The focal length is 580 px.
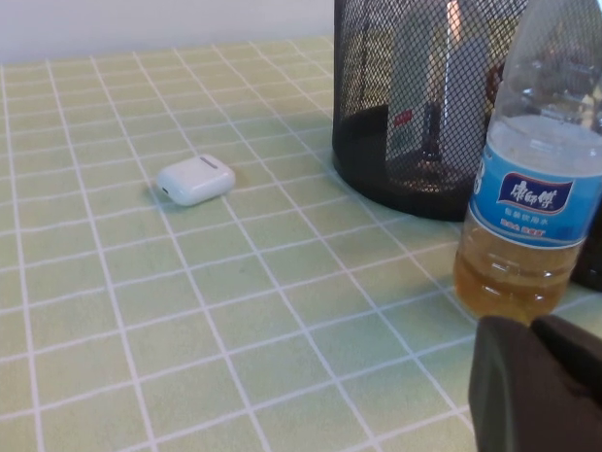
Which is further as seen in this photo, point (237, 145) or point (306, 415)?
point (237, 145)

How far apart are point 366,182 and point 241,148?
0.422 ft

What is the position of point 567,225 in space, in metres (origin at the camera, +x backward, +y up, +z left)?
(-0.300, 0.000, -0.135)

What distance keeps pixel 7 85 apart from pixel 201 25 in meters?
0.24

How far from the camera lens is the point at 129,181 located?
47.1cm

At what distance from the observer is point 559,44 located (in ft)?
0.86

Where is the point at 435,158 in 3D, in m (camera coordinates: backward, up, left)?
(-0.423, 0.048, -0.097)

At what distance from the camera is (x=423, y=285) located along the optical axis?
0.38 meters

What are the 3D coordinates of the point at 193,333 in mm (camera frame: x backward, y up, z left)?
(-337, -62, 62)

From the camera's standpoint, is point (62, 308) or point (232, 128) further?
point (232, 128)

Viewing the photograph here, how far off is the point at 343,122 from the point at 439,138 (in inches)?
3.62

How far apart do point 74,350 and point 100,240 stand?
3.99 inches

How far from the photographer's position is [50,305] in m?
0.35

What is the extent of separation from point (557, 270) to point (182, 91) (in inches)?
17.16

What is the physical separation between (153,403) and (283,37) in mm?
597

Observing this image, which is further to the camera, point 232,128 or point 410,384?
point 232,128

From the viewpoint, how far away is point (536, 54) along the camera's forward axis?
0.890 ft

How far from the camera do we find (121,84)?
2.079ft

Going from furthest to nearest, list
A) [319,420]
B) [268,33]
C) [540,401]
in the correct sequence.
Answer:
[268,33], [319,420], [540,401]

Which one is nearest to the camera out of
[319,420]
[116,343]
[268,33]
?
[319,420]

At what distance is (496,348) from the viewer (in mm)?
95

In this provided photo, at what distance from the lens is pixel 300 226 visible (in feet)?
1.41

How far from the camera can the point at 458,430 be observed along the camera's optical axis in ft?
0.95
